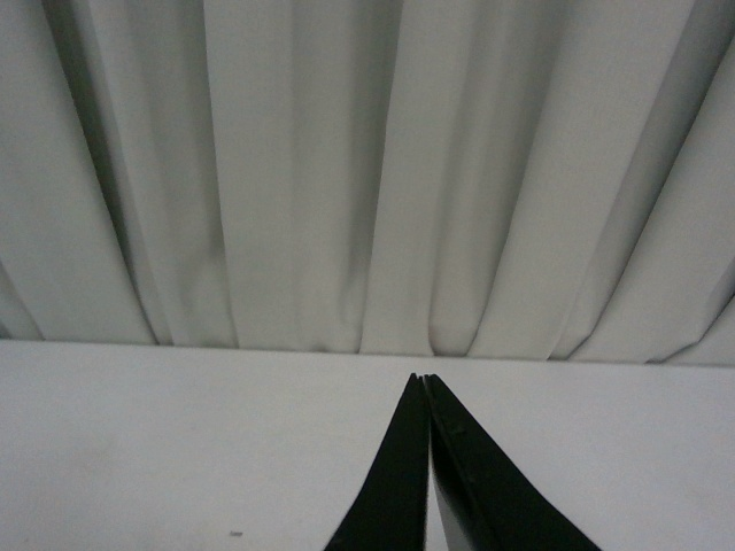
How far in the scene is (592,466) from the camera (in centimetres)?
44.0

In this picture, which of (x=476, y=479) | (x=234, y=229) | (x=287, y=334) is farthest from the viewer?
(x=287, y=334)

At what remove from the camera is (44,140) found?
0.377 m

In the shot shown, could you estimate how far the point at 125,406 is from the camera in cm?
47.1

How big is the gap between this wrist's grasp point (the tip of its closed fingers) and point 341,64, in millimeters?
309

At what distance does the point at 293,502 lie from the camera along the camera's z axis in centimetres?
39.3

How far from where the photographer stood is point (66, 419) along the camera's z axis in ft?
1.492

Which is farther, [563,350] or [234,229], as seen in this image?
[563,350]

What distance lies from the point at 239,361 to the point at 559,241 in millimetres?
369

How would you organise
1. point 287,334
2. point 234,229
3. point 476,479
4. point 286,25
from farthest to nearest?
point 287,334, point 234,229, point 286,25, point 476,479

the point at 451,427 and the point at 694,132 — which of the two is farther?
the point at 694,132

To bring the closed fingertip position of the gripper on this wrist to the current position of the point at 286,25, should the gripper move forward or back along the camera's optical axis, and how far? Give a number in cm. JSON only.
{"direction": "forward", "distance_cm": 22.0}

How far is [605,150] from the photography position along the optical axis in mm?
359

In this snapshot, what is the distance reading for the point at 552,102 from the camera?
0.346m

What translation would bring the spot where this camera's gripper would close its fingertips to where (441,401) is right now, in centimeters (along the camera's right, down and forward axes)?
(0.6, 0.0, -1.3)

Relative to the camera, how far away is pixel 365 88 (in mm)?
361

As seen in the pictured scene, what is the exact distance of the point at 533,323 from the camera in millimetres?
488

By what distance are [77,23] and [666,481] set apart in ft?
2.111

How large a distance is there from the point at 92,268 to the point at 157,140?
6.68 inches

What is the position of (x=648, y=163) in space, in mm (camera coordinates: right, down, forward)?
(244, -102, 394)

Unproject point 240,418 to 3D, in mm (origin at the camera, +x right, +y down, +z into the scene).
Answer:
(-130, 141, 466)

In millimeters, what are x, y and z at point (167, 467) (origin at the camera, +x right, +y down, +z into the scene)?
(-184, 171, 416)

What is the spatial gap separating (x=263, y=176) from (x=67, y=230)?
208 millimetres

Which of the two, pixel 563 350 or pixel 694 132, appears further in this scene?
pixel 563 350

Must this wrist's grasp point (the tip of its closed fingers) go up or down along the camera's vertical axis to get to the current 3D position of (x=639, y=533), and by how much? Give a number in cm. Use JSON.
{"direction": "down", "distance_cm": 19.4}

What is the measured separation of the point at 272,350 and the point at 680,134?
461 mm

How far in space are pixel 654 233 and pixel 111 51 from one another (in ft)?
1.554
